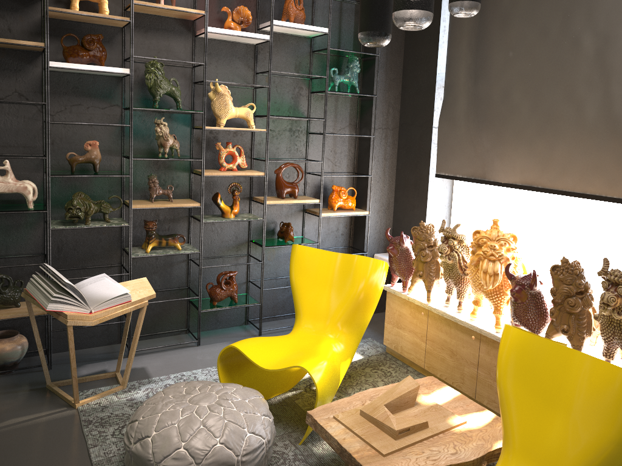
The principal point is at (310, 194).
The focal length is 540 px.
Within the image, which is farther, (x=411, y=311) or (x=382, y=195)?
(x=382, y=195)

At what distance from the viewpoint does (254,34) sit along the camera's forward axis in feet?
12.8

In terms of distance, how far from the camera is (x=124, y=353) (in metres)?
3.81

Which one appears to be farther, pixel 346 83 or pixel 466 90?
pixel 346 83

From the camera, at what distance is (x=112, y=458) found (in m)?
2.61

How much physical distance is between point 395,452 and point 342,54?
3204 mm

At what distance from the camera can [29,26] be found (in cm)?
343

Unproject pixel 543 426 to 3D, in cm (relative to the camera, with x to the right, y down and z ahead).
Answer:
(86, 86, 199)

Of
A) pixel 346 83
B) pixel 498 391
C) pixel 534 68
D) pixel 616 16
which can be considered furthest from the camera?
pixel 346 83

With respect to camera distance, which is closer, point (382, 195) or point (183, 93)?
point (183, 93)

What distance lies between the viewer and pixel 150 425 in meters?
2.31

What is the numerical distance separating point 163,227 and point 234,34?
4.94ft

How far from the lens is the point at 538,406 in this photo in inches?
79.6

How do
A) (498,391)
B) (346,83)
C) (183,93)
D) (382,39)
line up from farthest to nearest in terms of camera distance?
(382,39) > (346,83) > (183,93) > (498,391)

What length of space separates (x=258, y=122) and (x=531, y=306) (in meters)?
2.45

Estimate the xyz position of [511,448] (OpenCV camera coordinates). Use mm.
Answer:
(760, 967, 2039)

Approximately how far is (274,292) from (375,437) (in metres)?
2.32

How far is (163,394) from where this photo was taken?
260 cm

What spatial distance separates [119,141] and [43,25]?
34.4 inches

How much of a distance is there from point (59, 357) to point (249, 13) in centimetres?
280

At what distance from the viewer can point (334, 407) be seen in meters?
2.60

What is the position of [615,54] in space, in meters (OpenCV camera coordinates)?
(1.74, -0.80, 3.08)

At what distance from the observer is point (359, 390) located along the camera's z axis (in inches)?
134
